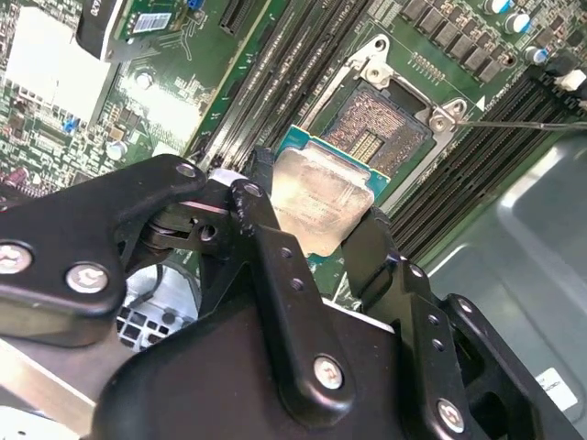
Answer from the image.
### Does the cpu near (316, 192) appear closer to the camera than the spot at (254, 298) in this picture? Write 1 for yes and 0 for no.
0

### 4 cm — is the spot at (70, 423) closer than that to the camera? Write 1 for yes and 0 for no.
0

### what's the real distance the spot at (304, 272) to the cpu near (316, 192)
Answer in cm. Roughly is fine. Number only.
6

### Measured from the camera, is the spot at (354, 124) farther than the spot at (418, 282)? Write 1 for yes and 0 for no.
1

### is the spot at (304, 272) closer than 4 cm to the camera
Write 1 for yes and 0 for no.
0

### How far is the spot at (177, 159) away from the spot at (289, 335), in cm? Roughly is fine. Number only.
7

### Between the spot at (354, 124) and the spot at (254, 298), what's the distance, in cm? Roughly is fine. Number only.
15

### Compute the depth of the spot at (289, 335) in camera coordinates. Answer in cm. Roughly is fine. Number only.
6

